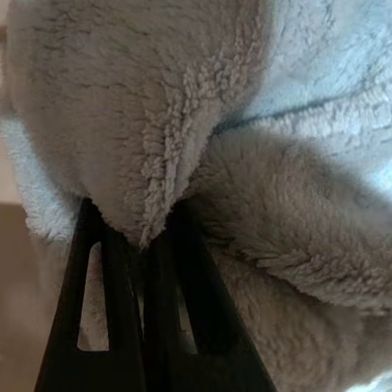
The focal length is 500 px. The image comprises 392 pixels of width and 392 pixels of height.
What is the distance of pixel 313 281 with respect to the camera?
0.133m

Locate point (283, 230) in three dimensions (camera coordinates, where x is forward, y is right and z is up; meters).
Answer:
(0.131, 0.021, -0.009)

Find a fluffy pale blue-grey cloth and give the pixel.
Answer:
[249,90]

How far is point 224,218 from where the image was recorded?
13.1 cm

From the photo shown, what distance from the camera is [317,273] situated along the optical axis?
133mm

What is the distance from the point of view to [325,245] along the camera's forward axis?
133 mm

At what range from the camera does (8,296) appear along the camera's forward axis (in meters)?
0.161

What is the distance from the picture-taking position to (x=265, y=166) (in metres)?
0.131

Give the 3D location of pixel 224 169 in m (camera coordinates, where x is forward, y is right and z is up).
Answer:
(0.128, 0.006, 0.006)

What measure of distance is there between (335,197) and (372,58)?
0.038 m

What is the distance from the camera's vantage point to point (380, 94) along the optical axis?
5.79 inches

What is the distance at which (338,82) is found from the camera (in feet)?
0.466
